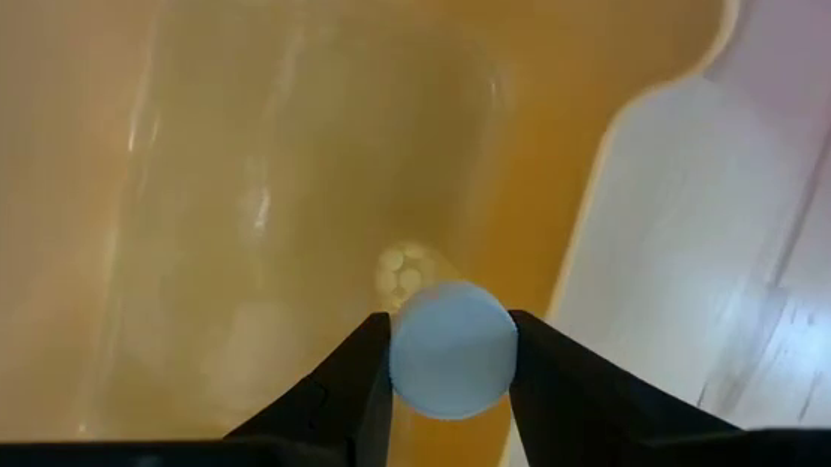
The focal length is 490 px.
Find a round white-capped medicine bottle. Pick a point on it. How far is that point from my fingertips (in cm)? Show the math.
Where the fingertips would meet: at (460, 336), depth ≈ 10.9 cm
Round white-capped medicine bottle: at (452, 348), depth ≈ 9.7 cm
Ahead = object depth - fingertip depth = 9.7 - 10.9 = -1.2 cm
Right of the fingertips ≈ -0.3 cm
Down from the fingertips ≈ 0.0 cm
Straight-line distance = sqrt(ahead^2 + right^2 + down^2) = sqrt((-1.2)^2 + (-0.3)^2 + 0.0^2) = 1.2 cm
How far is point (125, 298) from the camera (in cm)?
15.2
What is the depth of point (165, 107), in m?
0.144
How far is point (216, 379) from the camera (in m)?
0.162
